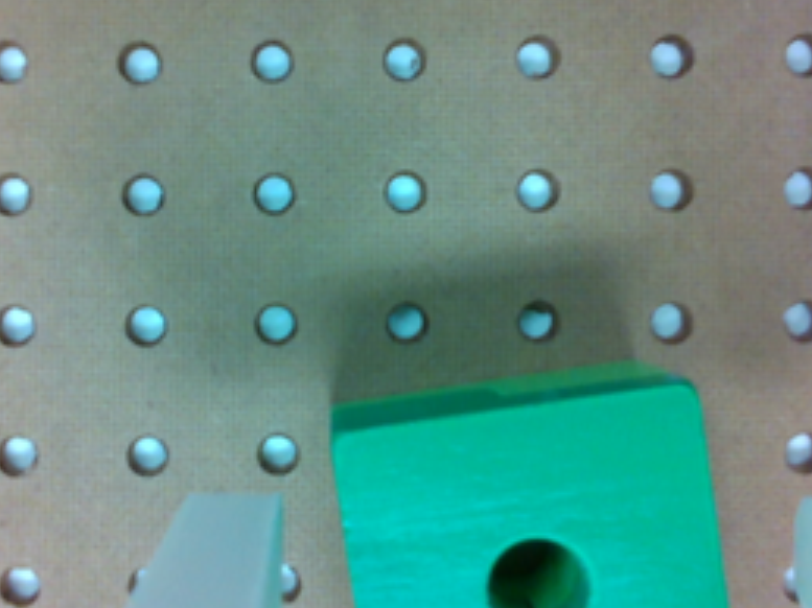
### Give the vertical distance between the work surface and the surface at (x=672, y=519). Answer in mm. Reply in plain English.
It's 31 mm up.

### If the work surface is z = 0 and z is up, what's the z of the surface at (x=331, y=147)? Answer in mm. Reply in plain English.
Its height is 0 mm.

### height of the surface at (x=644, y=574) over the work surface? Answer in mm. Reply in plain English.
Its height is 32 mm.

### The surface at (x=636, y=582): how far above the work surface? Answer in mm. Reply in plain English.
It's 32 mm up.

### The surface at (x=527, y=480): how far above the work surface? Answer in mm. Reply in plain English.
It's 31 mm up.

